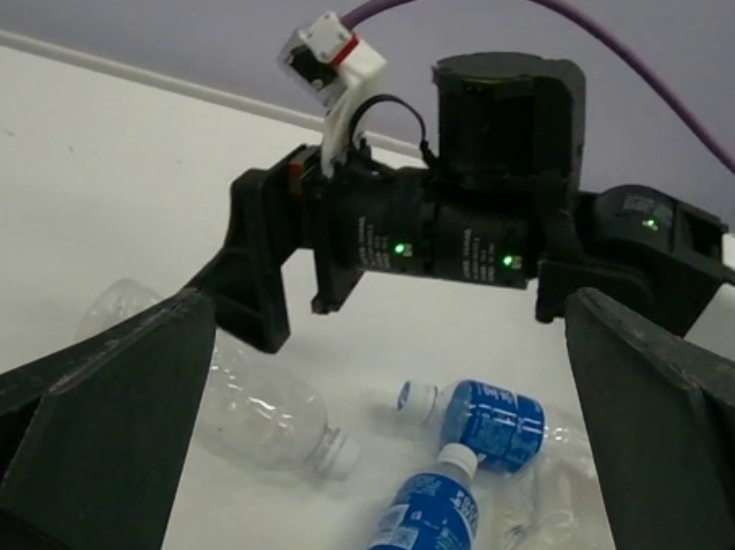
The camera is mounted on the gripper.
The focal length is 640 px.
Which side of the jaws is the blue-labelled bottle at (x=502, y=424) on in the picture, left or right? right
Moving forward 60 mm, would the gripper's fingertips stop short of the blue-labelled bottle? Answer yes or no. Yes
